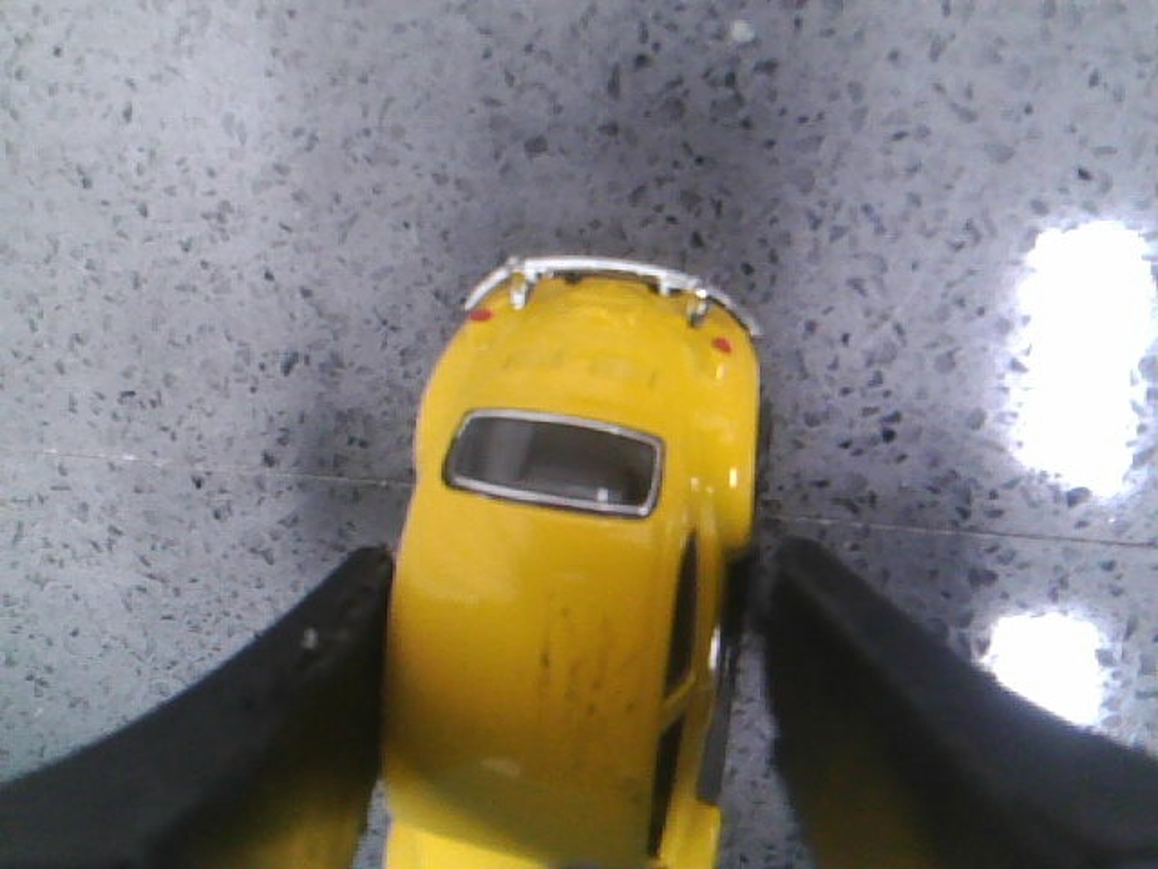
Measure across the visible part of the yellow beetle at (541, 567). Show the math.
Actual span ≈ 3.8 cm
Edges: (399, 552), (725, 588)
Span in the image = √((725 - 399)² + (588 - 552)²) = 328 px
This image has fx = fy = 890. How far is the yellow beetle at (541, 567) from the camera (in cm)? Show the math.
Depth = focal length · actual span / span in the image = 890 · 3.8 / 328 = 10.3 cm
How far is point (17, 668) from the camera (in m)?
0.167
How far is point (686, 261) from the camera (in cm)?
12.3
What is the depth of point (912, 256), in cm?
11.6
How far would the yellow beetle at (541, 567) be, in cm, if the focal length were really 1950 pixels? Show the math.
Depth = focal length · actual span / span in the image = 1950 · 3.8 / 328 = 22.6 cm
